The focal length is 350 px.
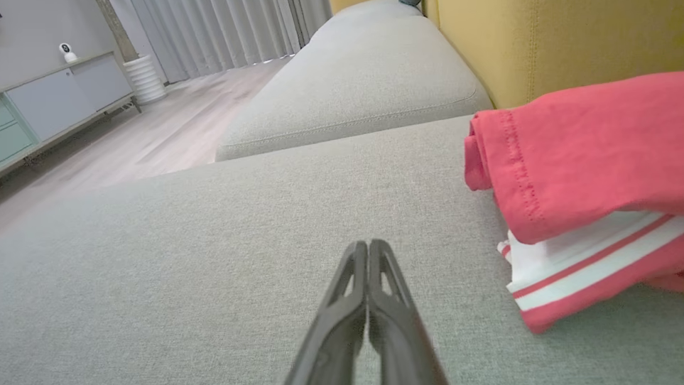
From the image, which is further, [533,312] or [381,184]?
[381,184]

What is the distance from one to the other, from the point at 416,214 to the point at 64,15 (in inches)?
148.71

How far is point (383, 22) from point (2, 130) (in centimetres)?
215.8

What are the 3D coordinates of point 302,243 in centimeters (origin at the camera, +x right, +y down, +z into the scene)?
(-3.1, 4.1, 27.9)

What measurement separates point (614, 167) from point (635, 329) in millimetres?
85

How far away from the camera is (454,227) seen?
9.79 inches

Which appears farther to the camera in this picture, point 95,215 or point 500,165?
point 95,215

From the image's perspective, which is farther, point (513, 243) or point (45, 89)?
point (45, 89)

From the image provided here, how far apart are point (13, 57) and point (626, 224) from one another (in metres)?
3.46

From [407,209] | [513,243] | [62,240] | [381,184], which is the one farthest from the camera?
[62,240]

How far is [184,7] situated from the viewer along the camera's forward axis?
12.127 feet

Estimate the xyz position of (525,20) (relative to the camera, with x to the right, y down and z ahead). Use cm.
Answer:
(26.7, -25.1, 51.2)

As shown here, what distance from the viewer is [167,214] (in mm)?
393

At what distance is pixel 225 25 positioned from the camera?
374.3cm

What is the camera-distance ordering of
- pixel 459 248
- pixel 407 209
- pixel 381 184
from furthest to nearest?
pixel 381 184
pixel 407 209
pixel 459 248

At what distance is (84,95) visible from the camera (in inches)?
102.40

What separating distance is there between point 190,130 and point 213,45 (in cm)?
202.2

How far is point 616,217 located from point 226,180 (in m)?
0.39

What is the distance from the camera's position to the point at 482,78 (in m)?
0.73

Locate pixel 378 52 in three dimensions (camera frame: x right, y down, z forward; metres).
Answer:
(0.095, -0.360, 0.932)

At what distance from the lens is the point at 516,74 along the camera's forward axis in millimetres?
565

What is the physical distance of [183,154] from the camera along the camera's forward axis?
1844mm

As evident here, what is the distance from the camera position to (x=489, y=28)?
653 millimetres
